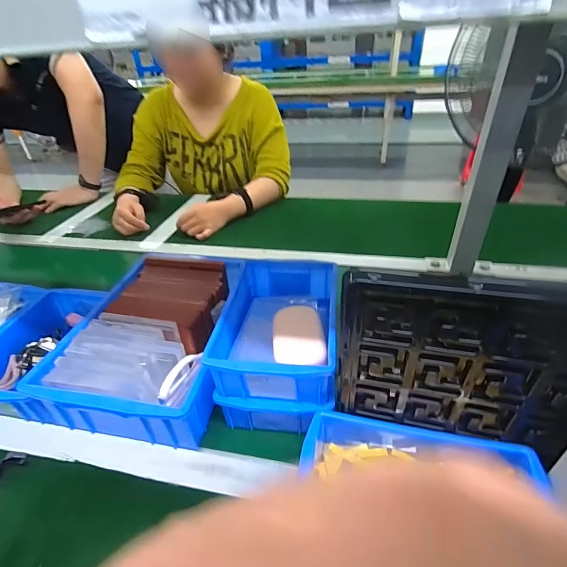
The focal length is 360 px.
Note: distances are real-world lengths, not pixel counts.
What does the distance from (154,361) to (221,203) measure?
0.49 m

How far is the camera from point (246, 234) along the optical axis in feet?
2.91

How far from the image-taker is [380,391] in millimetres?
328

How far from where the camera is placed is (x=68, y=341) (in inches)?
17.51

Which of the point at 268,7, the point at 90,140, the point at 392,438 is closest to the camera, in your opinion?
the point at 268,7

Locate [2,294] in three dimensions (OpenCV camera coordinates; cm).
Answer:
(-47.1, 1.9, 59.2)

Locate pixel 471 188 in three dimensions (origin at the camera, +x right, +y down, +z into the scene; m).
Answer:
(0.297, -0.149, 0.569)

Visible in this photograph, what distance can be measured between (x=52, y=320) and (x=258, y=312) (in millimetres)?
353

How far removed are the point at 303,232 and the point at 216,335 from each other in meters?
0.56

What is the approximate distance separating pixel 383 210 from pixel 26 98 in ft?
3.63

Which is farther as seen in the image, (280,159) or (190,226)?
(280,159)

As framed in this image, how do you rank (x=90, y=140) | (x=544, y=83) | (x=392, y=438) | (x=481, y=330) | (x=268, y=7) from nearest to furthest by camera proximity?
1. (x=268, y=7)
2. (x=481, y=330)
3. (x=392, y=438)
4. (x=544, y=83)
5. (x=90, y=140)

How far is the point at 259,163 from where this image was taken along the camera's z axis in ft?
3.21

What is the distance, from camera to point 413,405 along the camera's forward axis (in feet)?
1.07

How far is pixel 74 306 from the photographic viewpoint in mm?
593

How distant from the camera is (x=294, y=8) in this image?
0.505 feet

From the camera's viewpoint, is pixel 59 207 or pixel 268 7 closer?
pixel 268 7

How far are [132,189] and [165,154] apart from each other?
0.535 feet

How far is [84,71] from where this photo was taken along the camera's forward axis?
0.94m

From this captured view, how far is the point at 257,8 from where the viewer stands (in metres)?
0.16

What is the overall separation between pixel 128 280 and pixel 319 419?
1.224 ft

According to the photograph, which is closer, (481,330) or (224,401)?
(481,330)

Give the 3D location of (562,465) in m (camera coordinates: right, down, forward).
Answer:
(0.217, 0.142, 0.278)
